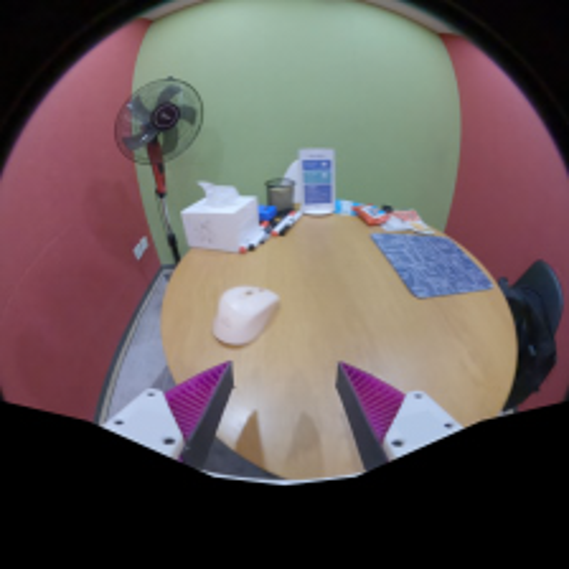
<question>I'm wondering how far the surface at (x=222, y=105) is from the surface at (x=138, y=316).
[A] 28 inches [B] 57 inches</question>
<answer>[B] 57 inches</answer>
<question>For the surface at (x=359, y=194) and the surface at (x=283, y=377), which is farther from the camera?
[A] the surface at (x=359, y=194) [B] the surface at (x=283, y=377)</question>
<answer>[A] the surface at (x=359, y=194)</answer>
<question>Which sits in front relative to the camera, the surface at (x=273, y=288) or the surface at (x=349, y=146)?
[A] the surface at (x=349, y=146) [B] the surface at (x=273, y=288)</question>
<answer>[B] the surface at (x=273, y=288)</answer>
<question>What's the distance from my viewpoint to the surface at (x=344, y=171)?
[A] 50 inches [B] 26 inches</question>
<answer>[A] 50 inches</answer>
